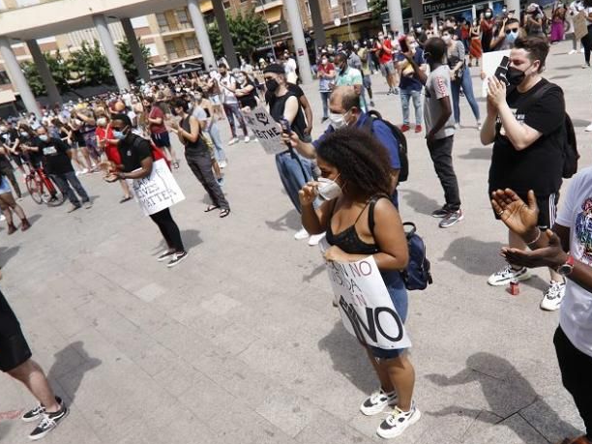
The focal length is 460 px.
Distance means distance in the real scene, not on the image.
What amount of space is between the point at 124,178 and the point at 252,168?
16.4 feet

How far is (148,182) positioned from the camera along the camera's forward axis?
21.0 feet

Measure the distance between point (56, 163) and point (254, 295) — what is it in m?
7.81

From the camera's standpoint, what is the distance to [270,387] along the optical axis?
3.79m

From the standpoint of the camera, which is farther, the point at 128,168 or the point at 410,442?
the point at 128,168

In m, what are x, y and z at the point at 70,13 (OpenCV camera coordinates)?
(-12.66, -11.79, 28.79)

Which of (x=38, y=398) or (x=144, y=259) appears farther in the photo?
(x=144, y=259)

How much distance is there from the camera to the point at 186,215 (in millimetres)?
9051

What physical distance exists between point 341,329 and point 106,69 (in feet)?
167

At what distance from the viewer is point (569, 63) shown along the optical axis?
14827 millimetres

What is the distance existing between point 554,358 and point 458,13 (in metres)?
42.9

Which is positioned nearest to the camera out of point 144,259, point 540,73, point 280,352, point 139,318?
point 540,73

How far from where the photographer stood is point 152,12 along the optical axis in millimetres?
32572

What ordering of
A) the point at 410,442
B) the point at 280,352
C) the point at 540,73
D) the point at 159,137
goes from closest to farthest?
the point at 410,442 → the point at 540,73 → the point at 280,352 → the point at 159,137

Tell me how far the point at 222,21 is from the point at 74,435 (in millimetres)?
31777

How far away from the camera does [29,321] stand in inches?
251

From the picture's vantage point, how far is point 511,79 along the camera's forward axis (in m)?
3.52

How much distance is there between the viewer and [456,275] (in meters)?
4.59

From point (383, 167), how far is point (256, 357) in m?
2.43

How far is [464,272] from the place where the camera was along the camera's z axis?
4.60 meters

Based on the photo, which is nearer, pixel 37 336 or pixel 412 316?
pixel 412 316

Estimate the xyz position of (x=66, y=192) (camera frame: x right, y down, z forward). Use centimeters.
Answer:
(-542, -67, 1178)

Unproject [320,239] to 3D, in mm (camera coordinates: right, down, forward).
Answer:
(352, 245, 6192)
